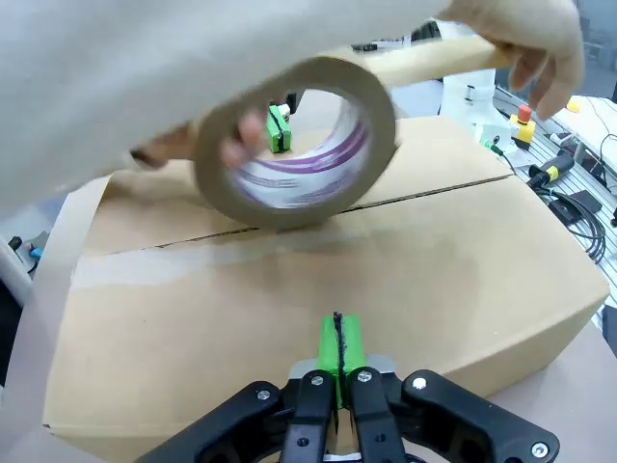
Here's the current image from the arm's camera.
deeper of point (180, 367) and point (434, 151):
Point (434, 151)
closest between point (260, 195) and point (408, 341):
Point (408, 341)
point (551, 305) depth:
6.5 inches
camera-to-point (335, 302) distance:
7.1 inches
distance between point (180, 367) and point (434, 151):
9.9 inches
